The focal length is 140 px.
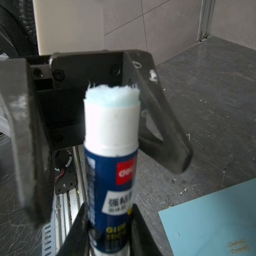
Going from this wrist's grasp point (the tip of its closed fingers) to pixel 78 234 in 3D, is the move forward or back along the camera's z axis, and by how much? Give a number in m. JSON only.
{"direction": "back", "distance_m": 0.037}

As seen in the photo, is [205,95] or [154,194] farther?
[205,95]

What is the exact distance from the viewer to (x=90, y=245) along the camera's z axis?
0.200 feet

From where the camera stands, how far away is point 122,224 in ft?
0.207

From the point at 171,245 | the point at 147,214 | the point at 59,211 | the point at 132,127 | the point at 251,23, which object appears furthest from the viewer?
the point at 251,23

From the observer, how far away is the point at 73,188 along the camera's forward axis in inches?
15.90

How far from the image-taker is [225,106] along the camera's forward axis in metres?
0.456

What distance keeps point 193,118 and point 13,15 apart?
453 mm

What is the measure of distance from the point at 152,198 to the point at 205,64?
0.506 m

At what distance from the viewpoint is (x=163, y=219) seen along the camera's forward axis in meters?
0.321

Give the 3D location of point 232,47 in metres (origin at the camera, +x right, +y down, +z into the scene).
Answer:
(0.397, -0.291, 0.607)

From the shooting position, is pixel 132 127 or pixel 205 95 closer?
pixel 132 127

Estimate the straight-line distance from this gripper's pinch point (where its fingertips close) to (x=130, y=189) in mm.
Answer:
44

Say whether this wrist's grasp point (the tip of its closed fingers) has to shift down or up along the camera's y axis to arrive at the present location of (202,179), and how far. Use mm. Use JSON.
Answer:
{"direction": "down", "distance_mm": 61}

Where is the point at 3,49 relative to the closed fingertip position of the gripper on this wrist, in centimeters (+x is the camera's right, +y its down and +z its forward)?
(-14.1, -14.1, 6.6)

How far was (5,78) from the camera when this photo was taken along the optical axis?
0.063 metres

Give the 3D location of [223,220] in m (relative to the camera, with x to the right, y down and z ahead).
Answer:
(0.182, 0.168, 0.302)

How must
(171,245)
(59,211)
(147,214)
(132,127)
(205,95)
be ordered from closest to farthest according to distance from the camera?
(132,127)
(171,245)
(147,214)
(59,211)
(205,95)

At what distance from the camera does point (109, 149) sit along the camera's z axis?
2.05 inches

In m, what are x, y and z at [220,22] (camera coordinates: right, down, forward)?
(0.384, -0.415, 0.658)

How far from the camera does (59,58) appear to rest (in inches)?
3.25

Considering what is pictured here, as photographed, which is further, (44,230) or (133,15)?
(133,15)

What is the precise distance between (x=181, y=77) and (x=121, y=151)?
591mm

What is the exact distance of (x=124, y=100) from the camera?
0.050 metres

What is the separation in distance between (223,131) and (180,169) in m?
0.412

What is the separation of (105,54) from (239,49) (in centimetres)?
68.9

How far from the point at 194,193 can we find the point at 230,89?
1.104 ft
